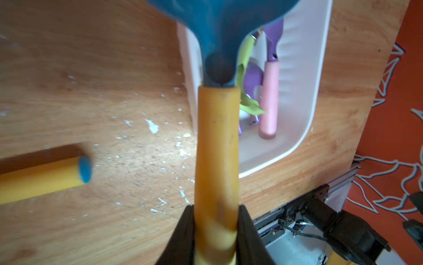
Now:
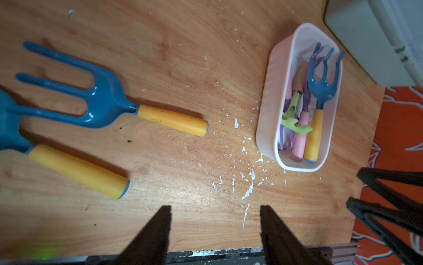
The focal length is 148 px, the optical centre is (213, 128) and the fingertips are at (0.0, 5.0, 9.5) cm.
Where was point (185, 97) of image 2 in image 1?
[16, 134]
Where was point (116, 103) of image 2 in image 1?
out of view
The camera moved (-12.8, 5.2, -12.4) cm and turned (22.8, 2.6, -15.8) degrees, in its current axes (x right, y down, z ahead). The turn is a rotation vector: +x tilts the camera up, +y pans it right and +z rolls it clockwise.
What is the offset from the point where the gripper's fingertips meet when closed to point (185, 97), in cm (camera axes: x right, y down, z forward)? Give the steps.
In image 1: (16, 134)
Lens distortion: small
Without the rotation = (16, 134) rotated by (-22.8, -2.6, 15.8) degrees = (-10, 136)
Parallax in x = -10 − 185 = -195 px
Pixels from centre = -10 − 213 = -223 px
Depth = (focal length × move right − pixels from centre × move ahead) ÷ parallax = (148 × (-12.8) − (-223) × (-12.4)) ÷ (-195) = (-1894.4 − 2765.2) ÷ (-195) = -4659.6 ÷ (-195) = 23.9 cm
Right of the camera ≈ -4.5 cm
Down from the camera ≈ -4.6 cm
Offset = (right, down, depth) − fingertips = (-4.5, -4.6, 23.9) − (0.0, 5.0, 9.5) = (-4.5, -9.6, 14.4) cm
Would closing now pinch that exact spot? no
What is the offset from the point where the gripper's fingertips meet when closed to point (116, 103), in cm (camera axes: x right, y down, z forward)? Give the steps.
In image 1: out of view, so can't triangulate
Estimated depth ≈ 19.0 cm
Right of the camera ≈ -12.5 cm
Down from the camera ≈ -3.0 cm
Offset = (right, down, depth) − fingertips = (-12.5, -3.0, 19.0) − (0.0, 5.0, 9.5) = (-12.5, -8.0, 9.5) cm
Would closing now pinch that exact spot? no
